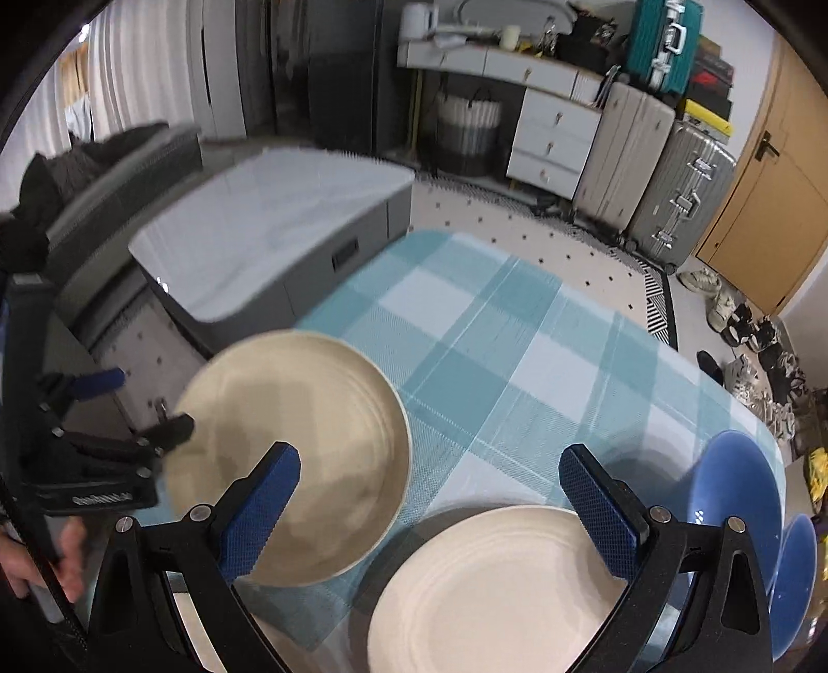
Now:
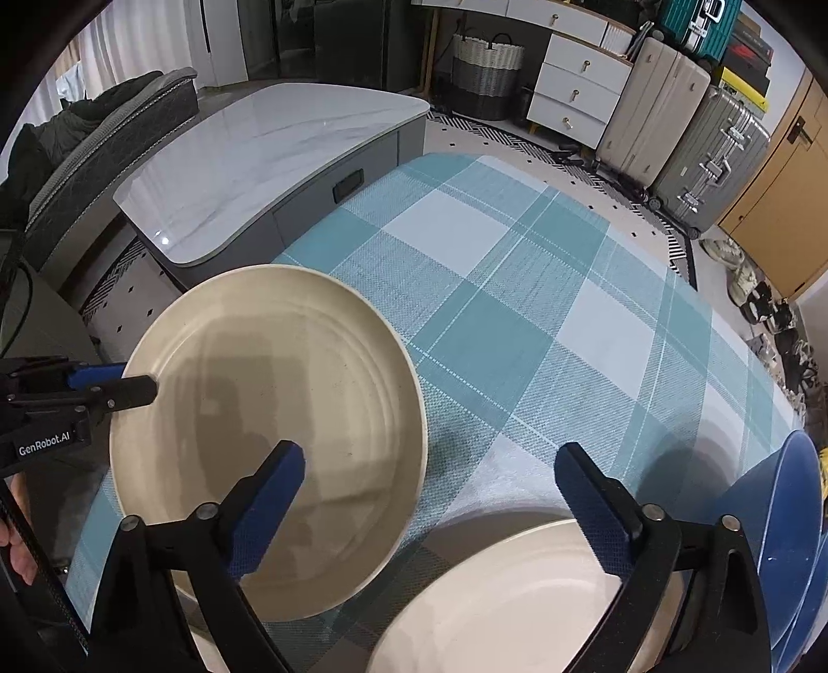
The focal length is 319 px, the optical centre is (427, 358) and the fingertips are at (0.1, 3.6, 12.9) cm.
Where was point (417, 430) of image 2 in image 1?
[405, 450]
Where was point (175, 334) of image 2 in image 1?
[212, 387]
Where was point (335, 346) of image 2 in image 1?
[344, 391]
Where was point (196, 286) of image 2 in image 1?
[228, 346]
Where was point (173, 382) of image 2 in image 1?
[208, 426]
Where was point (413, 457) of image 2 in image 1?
[400, 470]
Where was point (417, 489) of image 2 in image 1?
[403, 493]
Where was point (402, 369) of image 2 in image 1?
[394, 405]
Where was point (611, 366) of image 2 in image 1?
[557, 398]
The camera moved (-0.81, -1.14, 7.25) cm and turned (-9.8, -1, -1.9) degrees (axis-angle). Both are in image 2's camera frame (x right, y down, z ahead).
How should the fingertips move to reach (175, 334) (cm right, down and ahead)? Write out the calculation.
Match in image 1: (212, 387)
Lens distortion: too large to triangulate
Estimated depth ≈ 15.9 cm
Right of the camera ≈ -16.5 cm
Down from the camera ≈ -1.6 cm
Offset = (right, down, depth) − fingertips = (-16.5, -1.6, 15.9) − (0.1, 3.6, 12.9) = (-16.6, -5.2, 3.0) cm
Between the fingers? no
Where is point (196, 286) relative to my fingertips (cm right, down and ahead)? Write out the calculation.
Match in image 1: (228, 346)
Lens distortion: too large to triangulate
Estimated depth ≈ 16.1 cm
Right of the camera ≈ -14.8 cm
Down from the camera ≈ -4.6 cm
Offset = (right, down, depth) − fingertips = (-14.8, -4.6, 16.1) − (0.1, 3.6, 12.9) = (-14.9, -8.2, 3.2) cm
Between the fingers? no
